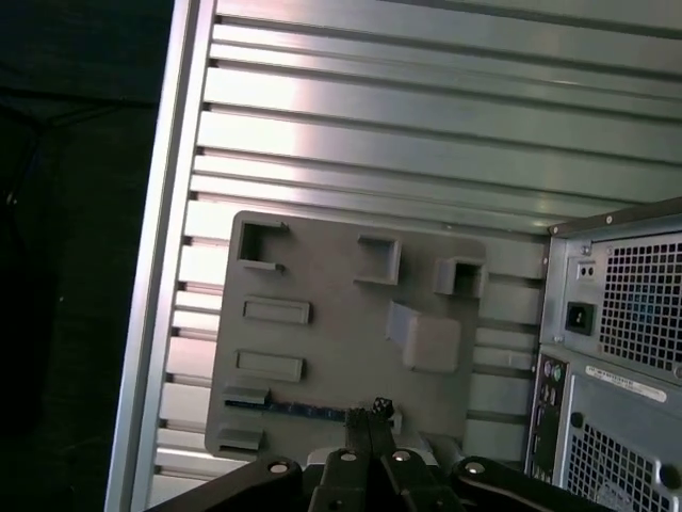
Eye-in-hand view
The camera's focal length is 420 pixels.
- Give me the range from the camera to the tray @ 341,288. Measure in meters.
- 0.360 meters
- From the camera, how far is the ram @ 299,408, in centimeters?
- 34.7 centimeters
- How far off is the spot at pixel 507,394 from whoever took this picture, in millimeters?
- 365 millimeters
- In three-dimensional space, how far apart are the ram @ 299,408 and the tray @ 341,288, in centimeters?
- 10.4 centimeters
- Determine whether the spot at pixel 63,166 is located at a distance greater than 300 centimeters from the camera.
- no
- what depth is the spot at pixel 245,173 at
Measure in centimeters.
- 37.1 centimeters
